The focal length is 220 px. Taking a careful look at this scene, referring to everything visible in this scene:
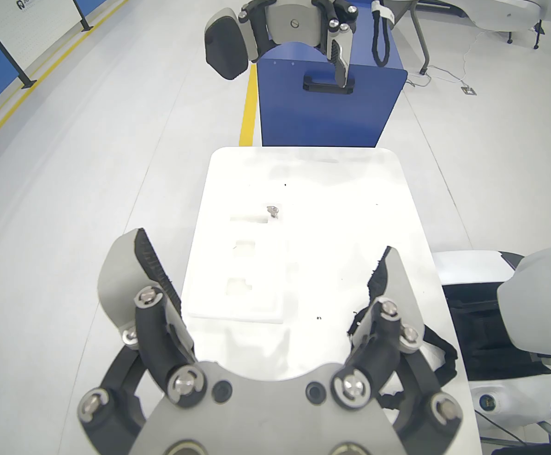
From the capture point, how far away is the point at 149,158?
1564 mm

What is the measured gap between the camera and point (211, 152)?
5.217 feet

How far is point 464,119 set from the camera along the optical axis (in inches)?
71.00

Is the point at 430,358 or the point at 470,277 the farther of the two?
the point at 470,277

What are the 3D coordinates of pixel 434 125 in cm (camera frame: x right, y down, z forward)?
(127.5, -81.3, 175.7)

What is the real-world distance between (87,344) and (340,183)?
4.344ft

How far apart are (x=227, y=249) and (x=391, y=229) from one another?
0.422m

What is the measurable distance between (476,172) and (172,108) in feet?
7.812

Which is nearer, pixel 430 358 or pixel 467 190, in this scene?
pixel 430 358

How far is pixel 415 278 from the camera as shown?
0.509 m

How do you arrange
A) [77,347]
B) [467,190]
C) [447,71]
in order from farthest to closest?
[447,71] → [467,190] → [77,347]

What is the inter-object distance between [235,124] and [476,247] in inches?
70.87

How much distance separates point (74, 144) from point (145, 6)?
3.225 metres

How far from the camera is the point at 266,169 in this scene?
688 millimetres

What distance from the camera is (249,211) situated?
567mm

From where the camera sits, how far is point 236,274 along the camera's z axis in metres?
0.482

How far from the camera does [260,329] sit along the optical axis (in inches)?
17.75

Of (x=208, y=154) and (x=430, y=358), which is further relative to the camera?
(x=208, y=154)

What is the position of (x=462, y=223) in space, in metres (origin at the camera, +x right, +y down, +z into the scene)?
(1.129, -0.027, 1.307)

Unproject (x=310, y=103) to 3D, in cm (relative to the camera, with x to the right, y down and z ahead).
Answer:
(10.6, -37.5, 67.9)

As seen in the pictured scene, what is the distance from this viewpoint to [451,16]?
300.7 cm

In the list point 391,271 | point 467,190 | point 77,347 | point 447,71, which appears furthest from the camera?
point 447,71

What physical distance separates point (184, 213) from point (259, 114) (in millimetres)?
1031
